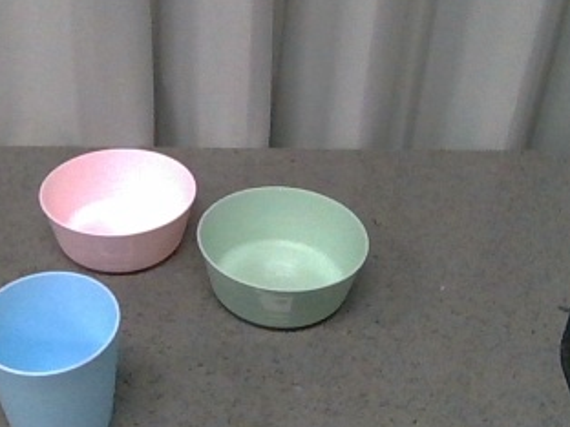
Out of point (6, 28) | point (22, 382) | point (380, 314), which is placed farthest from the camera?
point (6, 28)

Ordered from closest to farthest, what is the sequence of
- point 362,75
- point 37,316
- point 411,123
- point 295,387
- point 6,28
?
point 37,316 → point 295,387 → point 6,28 → point 362,75 → point 411,123

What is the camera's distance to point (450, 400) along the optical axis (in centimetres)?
47.0

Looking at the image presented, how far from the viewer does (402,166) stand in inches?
27.79

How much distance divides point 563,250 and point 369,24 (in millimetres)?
252

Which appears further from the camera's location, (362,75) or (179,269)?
(362,75)

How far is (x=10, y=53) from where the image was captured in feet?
2.106

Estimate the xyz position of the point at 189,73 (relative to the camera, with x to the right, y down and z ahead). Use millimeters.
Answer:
(-92, -134, 685)

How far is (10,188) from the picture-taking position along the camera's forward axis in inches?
24.52

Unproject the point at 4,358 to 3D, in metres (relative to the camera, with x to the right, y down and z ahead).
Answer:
(-0.157, 0.082, 0.399)

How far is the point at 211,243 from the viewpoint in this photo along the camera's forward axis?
0.536 metres

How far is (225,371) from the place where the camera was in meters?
0.471

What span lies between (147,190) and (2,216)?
0.123 m

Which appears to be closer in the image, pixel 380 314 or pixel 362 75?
pixel 380 314

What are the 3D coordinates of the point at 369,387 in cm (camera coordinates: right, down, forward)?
(5.1, 10.8, 47.1)

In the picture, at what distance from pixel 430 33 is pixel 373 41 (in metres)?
0.078

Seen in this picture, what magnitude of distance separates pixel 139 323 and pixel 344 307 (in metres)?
0.145

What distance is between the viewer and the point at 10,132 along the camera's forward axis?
0.695 m

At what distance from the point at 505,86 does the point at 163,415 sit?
0.466m

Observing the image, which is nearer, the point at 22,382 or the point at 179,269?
the point at 22,382

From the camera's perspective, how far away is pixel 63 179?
0.572 meters

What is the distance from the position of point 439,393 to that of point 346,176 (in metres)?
0.260

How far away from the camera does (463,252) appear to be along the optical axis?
59.7 cm
